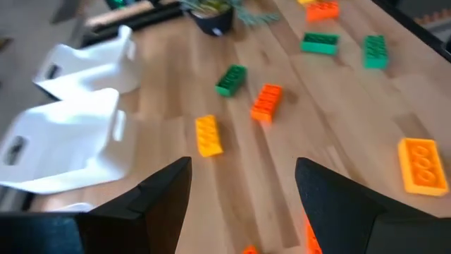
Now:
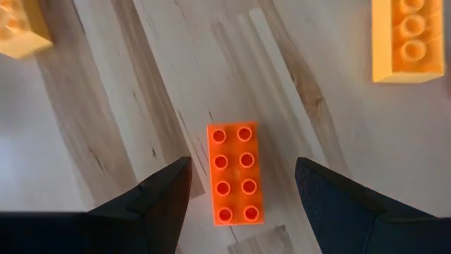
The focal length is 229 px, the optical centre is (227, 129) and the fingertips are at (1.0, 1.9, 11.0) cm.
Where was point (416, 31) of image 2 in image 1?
[426, 166]
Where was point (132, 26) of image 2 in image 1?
[263, 148]
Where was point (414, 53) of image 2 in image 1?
[427, 177]
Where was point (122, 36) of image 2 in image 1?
[258, 153]
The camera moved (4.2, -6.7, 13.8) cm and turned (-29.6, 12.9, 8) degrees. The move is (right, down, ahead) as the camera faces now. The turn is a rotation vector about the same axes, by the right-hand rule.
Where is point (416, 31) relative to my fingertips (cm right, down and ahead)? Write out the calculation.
Same point in image 1: (426, 166)
Lens distortion: small
With the camera's turn undone = (426, 166) rotated by (29.6, -12.9, -8) degrees = (355, 24)
Shift in x = 355 - 416 = -61 px
Pixels from centre = 355 - 227 = 128 px
Depth = (focal length * move right - pixels from centre * move ahead) / shift = (229 * 4.2 - 128 * 13.8) / (-61) = (961.8 - 1766.4) / (-61) = -804.6 / (-61) = 13.2 cm
Right of the camera = (x - centre x) * depth / focal length = (416 - 227) * 13.2 / 229 = 10.9 cm
Down from the camera = (y - centre y) * depth / focal length = (31 - 129) * 13.2 / 229 = -5.6 cm
From the fingertips = (right, down, depth) - fingertips = (10.9, -5.6, 13.2) - (1.0, 1.9, 11.0) = (9.9, -7.5, 2.2) cm
If I closed now, would that point be between the fingertips? no
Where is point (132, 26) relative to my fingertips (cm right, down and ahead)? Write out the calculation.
Same point in image 1: (263, 148)
Lens distortion: small
With the camera's turn undone = (263, 148) rotated by (29.6, -12.9, -8) degrees = (205, 21)
Shift in x = 205 - 132 = 73 px
Pixels from centre = 205 - 227 = -22 px
Depth = (focal length * move right - pixels from centre * move ahead) / shift = (229 * 4.2 - (-22) * 13.8) / 73 = (961.8 - (-303.6)) / 73 = 1265.4 / 73 = 17.3 cm
Right of the camera = (x - centre x) * depth / focal length = (132 - 227) * 17.3 / 229 = -7.2 cm
Down from the camera = (y - centre y) * depth / focal length = (26 - 129) * 17.3 / 229 = -7.8 cm
From the fingertips = (right, down, depth) - fingertips = (-7.2, -7.8, 17.3) - (1.0, 1.9, 11.0) = (-8.2, -9.7, 6.3) cm
If I closed now, would that point be between the fingertips? no
